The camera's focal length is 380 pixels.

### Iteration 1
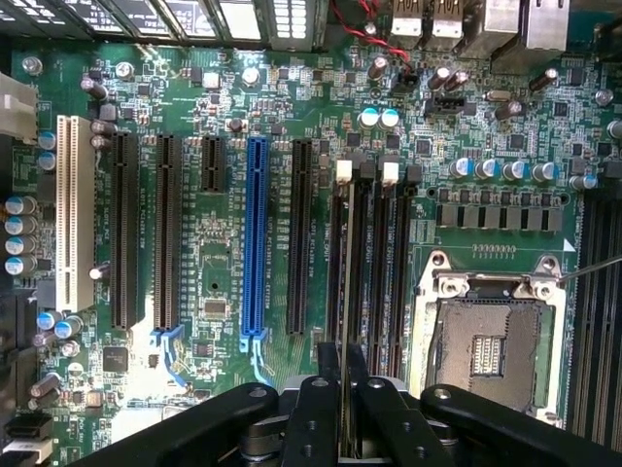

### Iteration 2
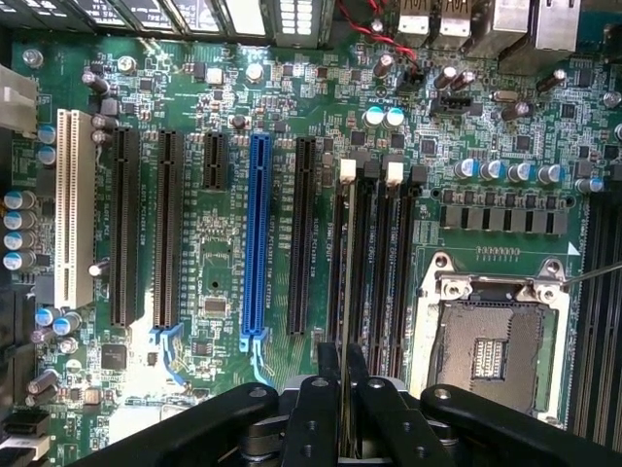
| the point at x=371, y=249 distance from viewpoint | 7.2 inches. |
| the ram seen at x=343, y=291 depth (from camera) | 7.2 inches. |
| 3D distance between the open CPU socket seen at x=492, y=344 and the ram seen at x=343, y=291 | 3.1 inches. |
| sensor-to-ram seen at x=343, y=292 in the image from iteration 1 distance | 7.2 inches. |

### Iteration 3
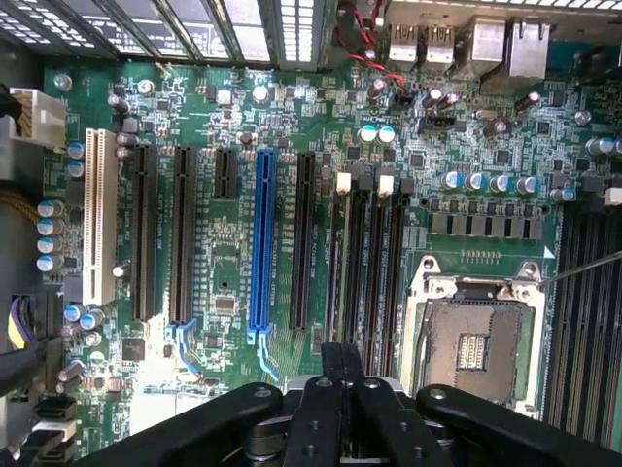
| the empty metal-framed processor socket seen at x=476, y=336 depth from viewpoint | 8.1 inches. |

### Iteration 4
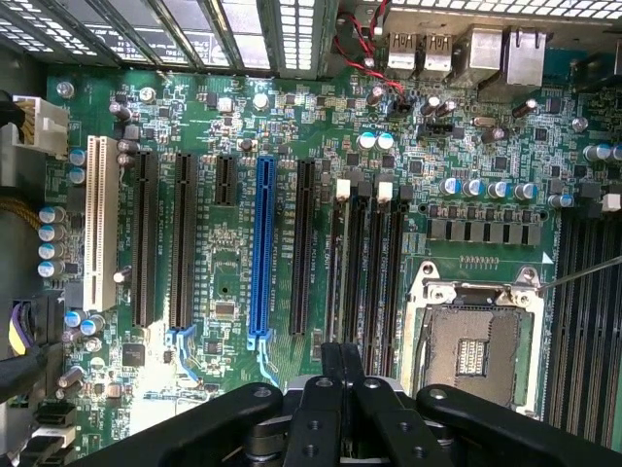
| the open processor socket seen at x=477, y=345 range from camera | 8.2 inches. |
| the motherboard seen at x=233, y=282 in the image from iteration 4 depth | 8.0 inches. |
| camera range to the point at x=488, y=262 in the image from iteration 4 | 8.1 inches. |
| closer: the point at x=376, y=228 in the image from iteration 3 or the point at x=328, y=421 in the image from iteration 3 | The point at x=328, y=421 in the image from iteration 3. |
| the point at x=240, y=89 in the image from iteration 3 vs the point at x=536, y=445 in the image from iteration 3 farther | The point at x=240, y=89 in the image from iteration 3. |
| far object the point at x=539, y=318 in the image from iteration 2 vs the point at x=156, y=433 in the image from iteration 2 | The point at x=539, y=318 in the image from iteration 2. |
